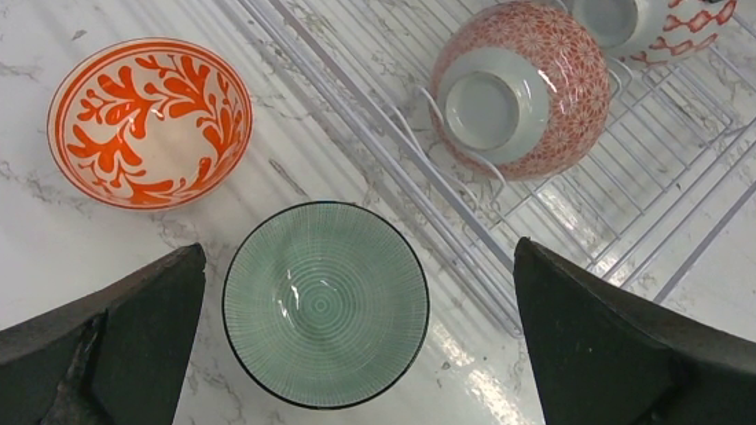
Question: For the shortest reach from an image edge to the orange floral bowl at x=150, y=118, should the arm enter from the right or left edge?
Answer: left

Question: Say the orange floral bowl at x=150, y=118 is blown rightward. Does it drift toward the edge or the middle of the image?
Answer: the middle

